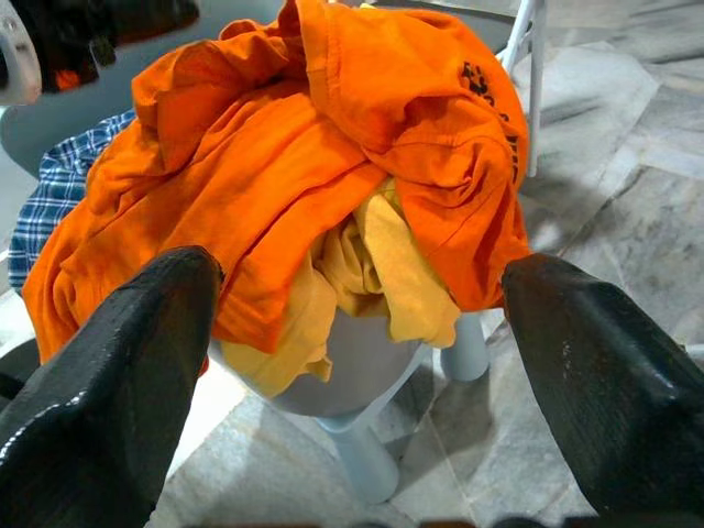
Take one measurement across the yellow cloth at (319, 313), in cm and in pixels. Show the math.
Physical size ~ 12.4 cm
Edge pixels: (228, 361), (424, 259)
Size in pixels = sqrt((424 - 228)**2 + (361 - 259)**2) = 221 px
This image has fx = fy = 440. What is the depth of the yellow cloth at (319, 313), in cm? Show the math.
Distance from the camera = focal length * physical size / size in pixels = 440 * 12.4 / 221 = 24.7 cm
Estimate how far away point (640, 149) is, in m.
1.081
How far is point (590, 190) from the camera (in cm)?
103.2
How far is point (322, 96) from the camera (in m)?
0.250
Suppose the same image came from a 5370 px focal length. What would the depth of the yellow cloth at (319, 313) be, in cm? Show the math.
Distance from the camera = focal length * physical size / size in pixels = 5370 * 12.4 / 221 = 301.3 cm
